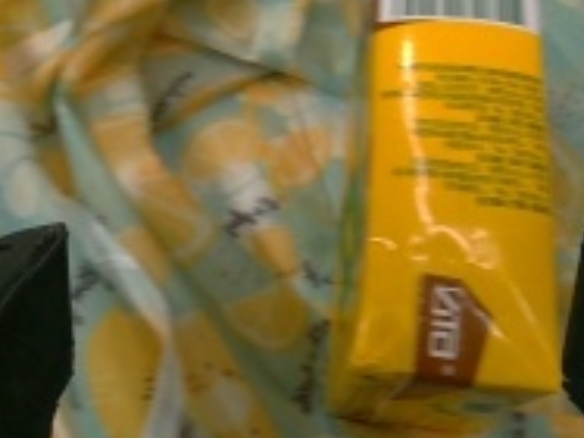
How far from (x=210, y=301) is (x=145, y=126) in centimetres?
4.9

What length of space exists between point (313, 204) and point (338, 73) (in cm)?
4.9

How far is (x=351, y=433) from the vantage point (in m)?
0.184

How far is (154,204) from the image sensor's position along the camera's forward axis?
167 millimetres

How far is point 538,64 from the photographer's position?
0.532ft

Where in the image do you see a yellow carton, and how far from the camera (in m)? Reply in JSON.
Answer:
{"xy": [454, 183], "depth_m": 0.147}

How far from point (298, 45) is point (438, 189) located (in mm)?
97

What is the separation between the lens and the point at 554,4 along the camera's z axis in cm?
22.7

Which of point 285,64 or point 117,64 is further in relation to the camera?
point 285,64

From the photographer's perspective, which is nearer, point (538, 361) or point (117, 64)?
point (538, 361)

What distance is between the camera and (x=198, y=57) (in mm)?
223

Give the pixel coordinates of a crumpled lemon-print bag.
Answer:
(217, 198)

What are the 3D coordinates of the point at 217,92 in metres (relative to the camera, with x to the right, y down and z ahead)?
(-0.025, -0.042, 0.222)

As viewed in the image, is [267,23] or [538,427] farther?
[267,23]

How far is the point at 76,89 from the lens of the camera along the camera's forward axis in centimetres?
18.2

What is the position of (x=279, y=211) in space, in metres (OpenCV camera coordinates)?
(-0.004, -0.002, 0.213)

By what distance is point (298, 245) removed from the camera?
0.209 meters

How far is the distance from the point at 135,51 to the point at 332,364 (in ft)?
0.367

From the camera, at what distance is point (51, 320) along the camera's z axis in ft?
0.282
